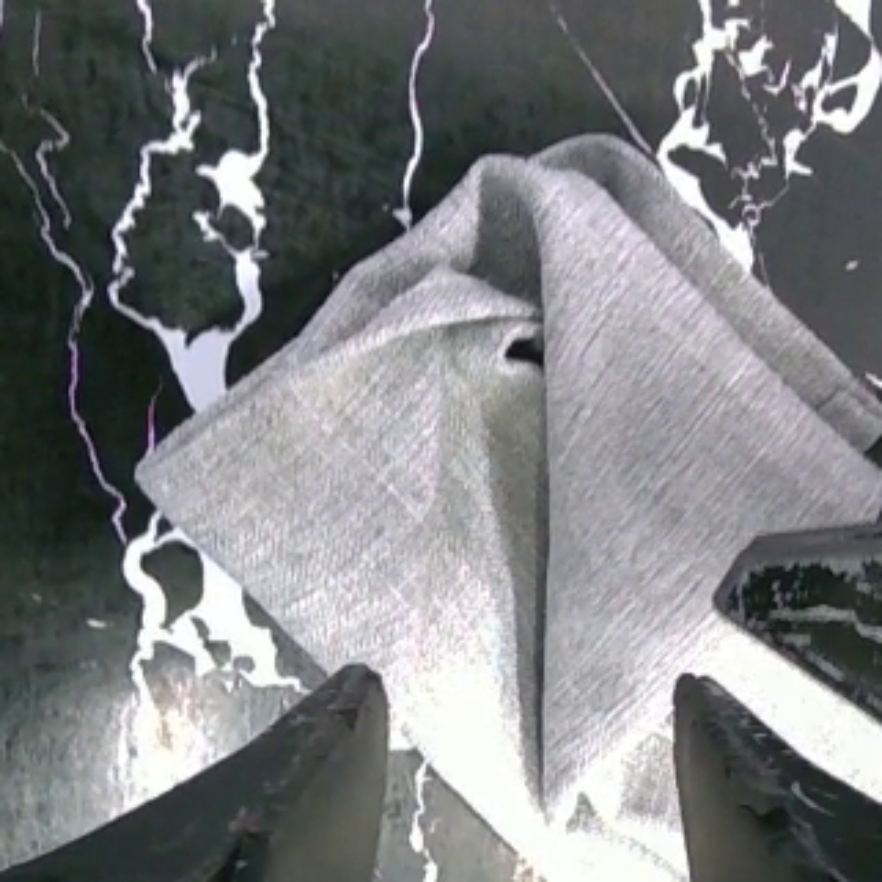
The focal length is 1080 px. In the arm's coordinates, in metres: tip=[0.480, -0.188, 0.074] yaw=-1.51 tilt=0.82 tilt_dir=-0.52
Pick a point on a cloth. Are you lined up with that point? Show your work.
Cloth: pixel (495, 482)
Going straight down, the gripper lands at: (438, 640)
Error right in the picture ~ 0.012 m
Error up in the picture ~ 0.025 m
Picture right, in the arm's axes = (cos(yaw), sin(yaw)) = (cos(-1.51), sin(-1.51)) = (0.061, -0.998)
Picture up, in the arm's axes = (-sin(yaw), cos(yaw)) = (0.998, 0.061)
Move = error right * picture right + error up * picture up = 0.012 * (0.061, -0.998) + 0.025 * (0.998, 0.061) = (0.026, -0.010) m
Goal = tip + move = (0.480, -0.188) + (0.026, -0.010) = (0.506, -0.198) m
Length of the move = sqrt(0.026**2 + (-0.010)**2) = 0.028 m
Lined up (within 0.02 m)? 0.028 >= 0.02, so no
